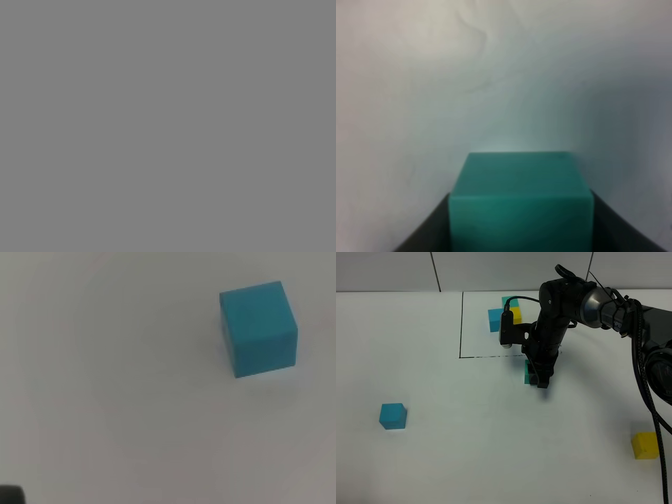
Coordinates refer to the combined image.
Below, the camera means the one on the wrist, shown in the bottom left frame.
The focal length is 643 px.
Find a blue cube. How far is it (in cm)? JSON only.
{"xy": [258, 329], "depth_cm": 38.3}
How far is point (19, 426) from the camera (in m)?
0.402
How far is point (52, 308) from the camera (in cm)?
45.6
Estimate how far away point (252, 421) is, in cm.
39.4
